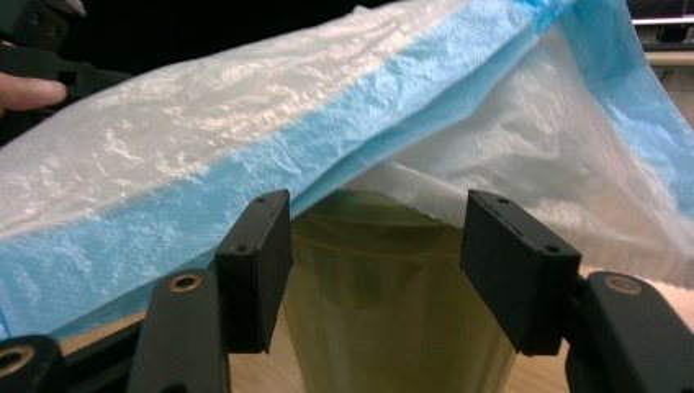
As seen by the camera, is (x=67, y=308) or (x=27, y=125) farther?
(x=27, y=125)

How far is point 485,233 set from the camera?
3.59 inches

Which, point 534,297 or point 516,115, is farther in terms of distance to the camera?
point 516,115

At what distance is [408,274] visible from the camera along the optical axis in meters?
0.157

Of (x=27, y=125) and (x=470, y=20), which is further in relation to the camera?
(x=27, y=125)

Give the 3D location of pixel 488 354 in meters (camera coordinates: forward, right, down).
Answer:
(0.186, 0.076, 0.083)

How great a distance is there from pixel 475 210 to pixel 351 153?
2.30 inches

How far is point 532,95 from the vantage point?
0.157 m

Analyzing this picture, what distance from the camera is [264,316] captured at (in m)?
0.077

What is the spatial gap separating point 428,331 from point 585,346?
11.1 centimetres

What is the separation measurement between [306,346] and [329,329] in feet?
0.113

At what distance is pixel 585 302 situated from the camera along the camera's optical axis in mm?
66

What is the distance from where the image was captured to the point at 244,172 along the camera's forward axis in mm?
139

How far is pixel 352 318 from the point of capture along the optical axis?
176mm

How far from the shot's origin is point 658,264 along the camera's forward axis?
149 mm

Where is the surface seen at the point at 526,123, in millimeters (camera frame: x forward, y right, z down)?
(153, 78, -32)

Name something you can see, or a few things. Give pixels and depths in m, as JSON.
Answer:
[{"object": "bin", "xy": [377, 287], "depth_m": 0.163}]
